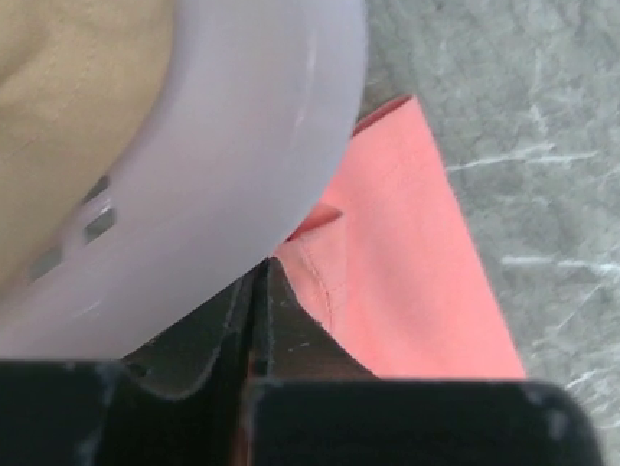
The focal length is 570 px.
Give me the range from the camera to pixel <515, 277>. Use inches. approx. 9.6 inches
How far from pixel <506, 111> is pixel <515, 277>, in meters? approx. 0.072 meters
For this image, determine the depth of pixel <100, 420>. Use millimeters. approx. 37 millimeters
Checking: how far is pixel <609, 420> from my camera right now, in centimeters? approx. 29.3 centimeters
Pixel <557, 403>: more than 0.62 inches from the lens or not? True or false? true
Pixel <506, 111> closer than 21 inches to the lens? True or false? true
